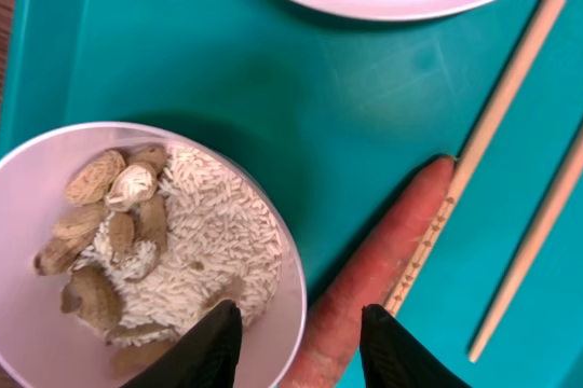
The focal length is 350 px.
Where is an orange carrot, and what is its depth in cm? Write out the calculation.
Location: (362, 285)
Edges: (347, 261), (391, 287)
Apparent span = √((391 − 347)² + (287 − 261)²) = 51 px
True span ≈ 2.1 cm
Distance = focal length × true span ÷ apparent span = 350 × 2.1 ÷ 51 = 14.4 cm
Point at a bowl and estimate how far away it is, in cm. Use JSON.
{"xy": [48, 350], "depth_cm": 13.7}
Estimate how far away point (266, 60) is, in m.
0.143
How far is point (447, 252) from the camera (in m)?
0.163
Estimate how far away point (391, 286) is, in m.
0.147
